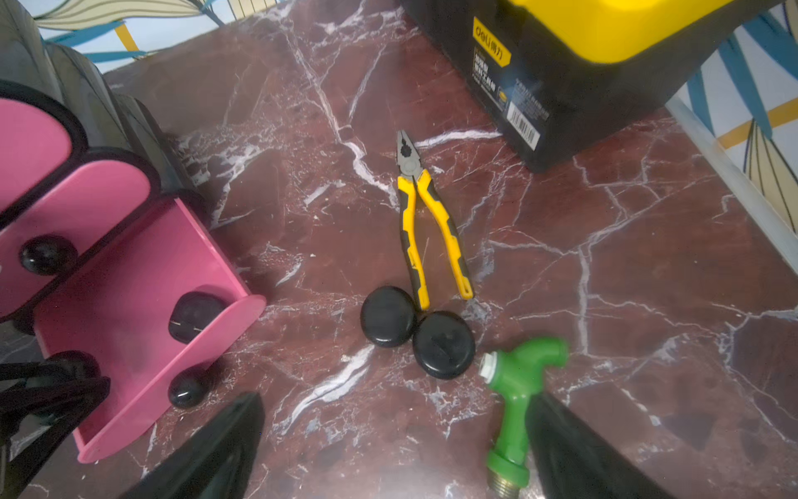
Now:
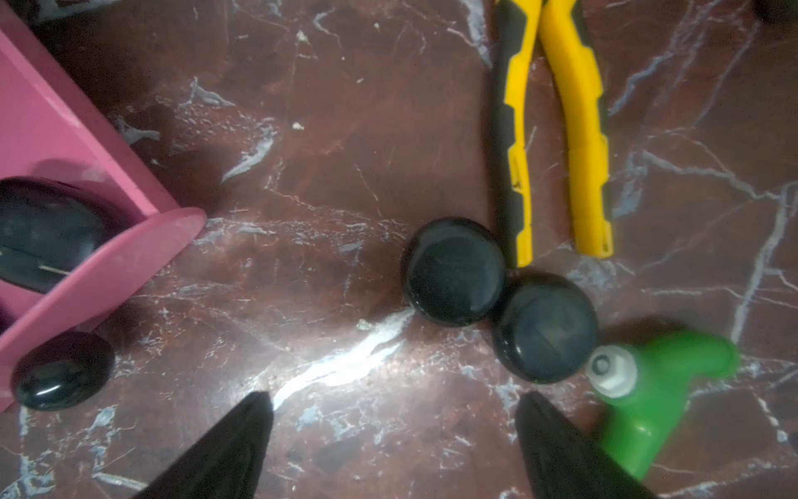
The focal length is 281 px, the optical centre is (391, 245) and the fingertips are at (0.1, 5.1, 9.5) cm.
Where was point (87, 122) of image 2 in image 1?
[224, 259]
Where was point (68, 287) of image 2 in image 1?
[200, 338]
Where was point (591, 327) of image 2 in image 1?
[469, 339]
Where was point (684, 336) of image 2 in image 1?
[534, 340]
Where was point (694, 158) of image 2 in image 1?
[519, 239]
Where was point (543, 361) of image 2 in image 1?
[440, 361]
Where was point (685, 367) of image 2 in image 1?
[533, 358]
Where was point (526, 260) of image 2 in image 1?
[426, 304]
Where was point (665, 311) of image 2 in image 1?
[529, 330]
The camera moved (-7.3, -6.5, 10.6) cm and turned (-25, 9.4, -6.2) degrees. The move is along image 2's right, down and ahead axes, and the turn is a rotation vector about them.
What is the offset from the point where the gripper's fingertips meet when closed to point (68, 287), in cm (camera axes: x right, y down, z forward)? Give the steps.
In image 1: (200, 338)
Lens distortion: small, but non-square pixels can throw off triangulation
Estimated depth ≈ 10.0 cm
Right of the camera = (x - centre x) · depth / focal length = (68 - 391) · 10.0 / 281 = -11.5 cm
Down from the camera = (y - centre y) · depth / focal length = (287 - 245) · 10.0 / 281 = 1.5 cm
From the fingertips = (right, down, depth) - fingertips = (-11.5, 1.5, 10.0) - (0.1, 5.1, 9.5) = (-11.6, -3.6, 0.5) cm
If I closed now, would that point be between the fingertips? no
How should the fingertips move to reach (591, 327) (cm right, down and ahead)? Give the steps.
In image 1: (469, 339)
Lens distortion: small
Without the rotation = (469, 339) rotated by (25, -9.4, 6.2) degrees = (415, 217)
Disparity in x = 415 - 591 = -176 px
Pixels from centre = 415 - 391 = 24 px
Depth = (focal length · move right - pixels from centre · move ahead) / disparity = (281 · (-7.3) - 24 · 10.6) / (-176) = (-2051.3 - 254.4) / (-176) = -2305.7 / (-176) = 13.1 cm
Right of the camera ≈ 9.3 cm
Down from the camera ≈ 3.6 cm
From the fingertips = (right, down, depth) - fingertips = (9.3, 3.6, 13.1) - (0.1, 5.1, 9.5) = (9.2, -1.5, 3.6) cm
If I closed now, would that point be between the fingertips? no
